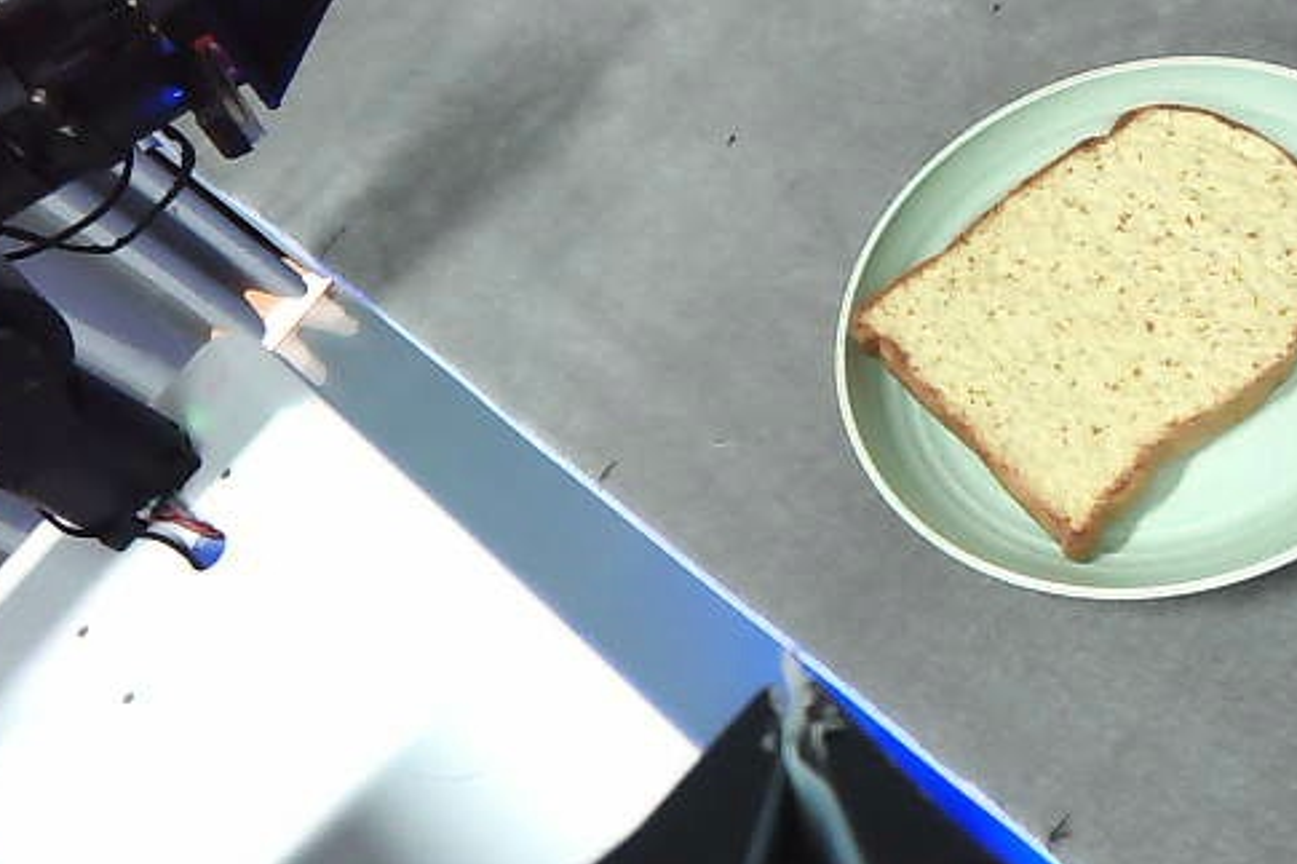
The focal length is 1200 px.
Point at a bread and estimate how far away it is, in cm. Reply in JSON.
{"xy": [1132, 300], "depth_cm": 38.7}
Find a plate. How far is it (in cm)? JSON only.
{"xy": [1263, 496], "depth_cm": 36.5}
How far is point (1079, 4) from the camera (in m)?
0.47
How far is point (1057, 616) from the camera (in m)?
0.38
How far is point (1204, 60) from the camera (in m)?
0.41
